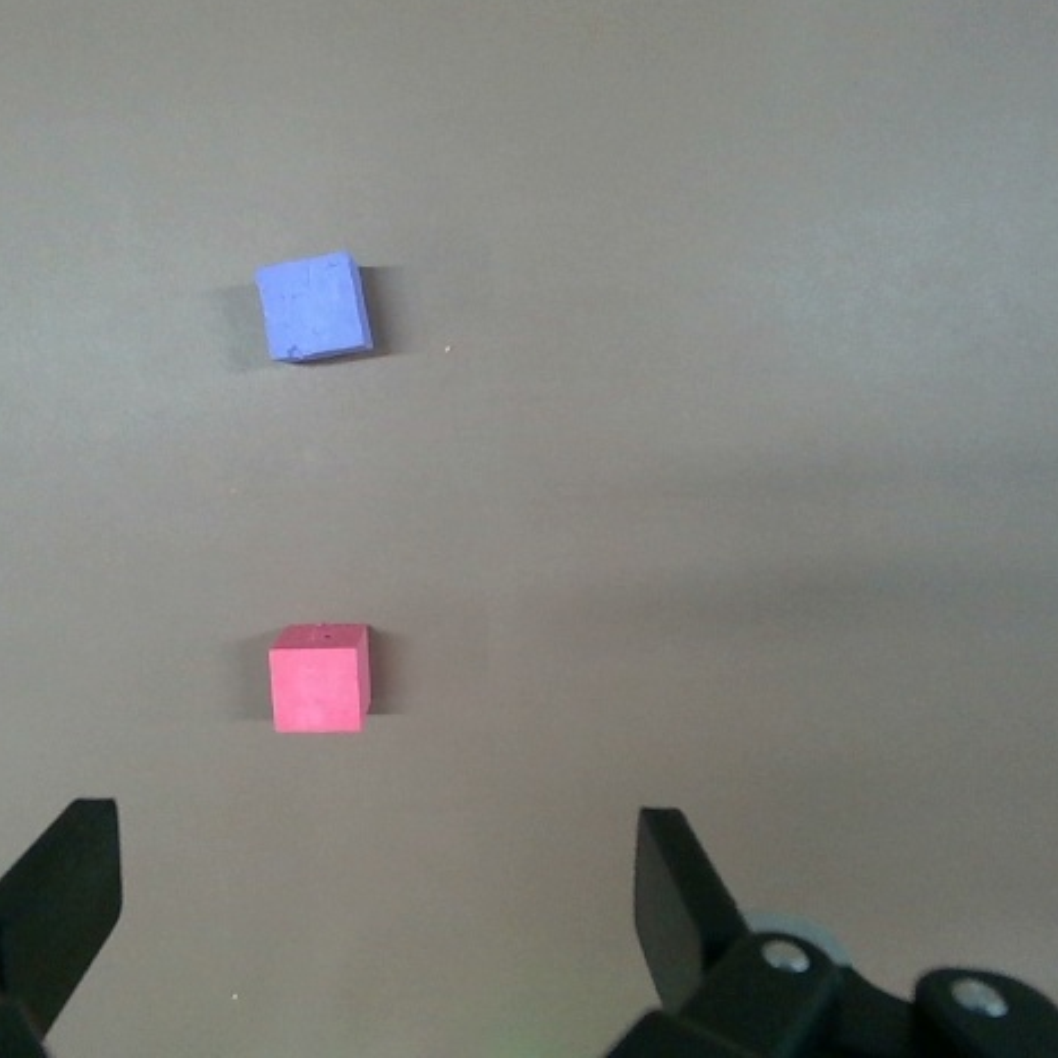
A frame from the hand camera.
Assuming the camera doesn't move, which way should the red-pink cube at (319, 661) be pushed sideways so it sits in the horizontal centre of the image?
Right.
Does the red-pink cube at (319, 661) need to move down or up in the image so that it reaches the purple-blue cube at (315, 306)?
Up.
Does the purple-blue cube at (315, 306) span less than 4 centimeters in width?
No.
